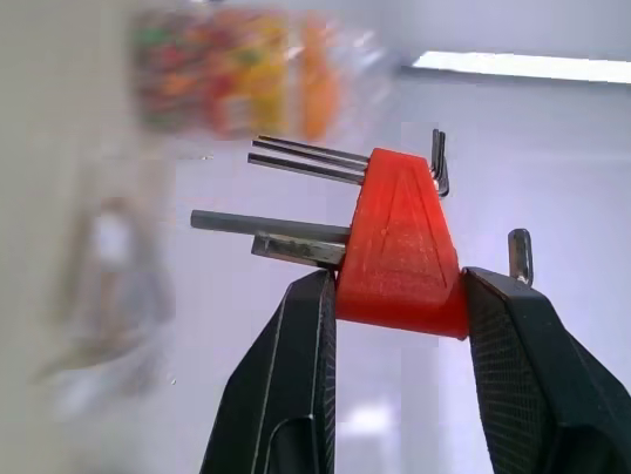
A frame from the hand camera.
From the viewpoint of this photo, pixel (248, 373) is 6.9cm away.
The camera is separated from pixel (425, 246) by 10.5cm.
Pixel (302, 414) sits 6.1cm from the camera.
